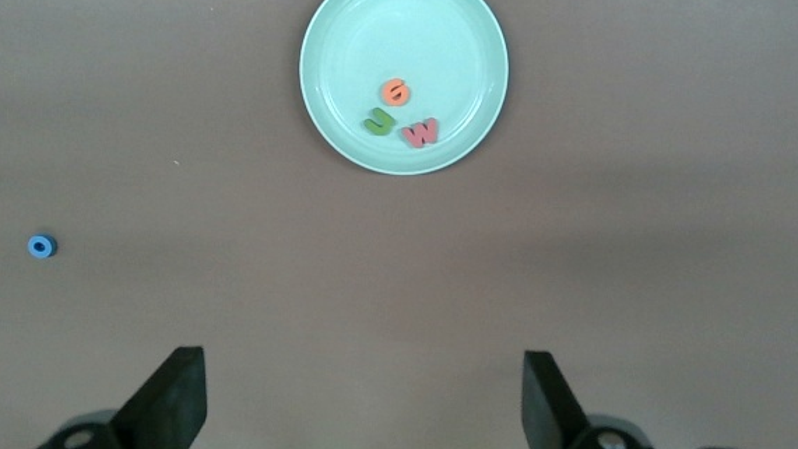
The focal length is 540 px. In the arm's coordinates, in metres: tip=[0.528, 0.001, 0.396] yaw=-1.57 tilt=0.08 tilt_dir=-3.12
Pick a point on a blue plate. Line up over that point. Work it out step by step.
Blue plate: at (408, 23)
Spot straight below the gripper: (388, 148)
Error right in the picture ≈ 0.021 m
Error up in the picture ≈ 0.122 m
Picture right, in the arm's axes = (cos(yaw), sin(yaw)) = (cos(-1.57), sin(-1.57)) = (0.001, -1.000)
Picture up, in the arm's axes = (-sin(yaw), cos(yaw)) = (1.000, 0.001)
Move = error right × picture right + error up × picture up = 0.021 × (0.001, -1.000) + 0.122 × (1.000, 0.001) = (0.122, -0.021) m
Target = tip + move = (0.528, 0.001) + (0.122, -0.021) = (0.650, -0.020) m
Length of the move = √(0.122² + (-0.021)²) = 0.124 m
Lined up before moving (within 0.02 m)? 0.124 ≥ 0.02, so no
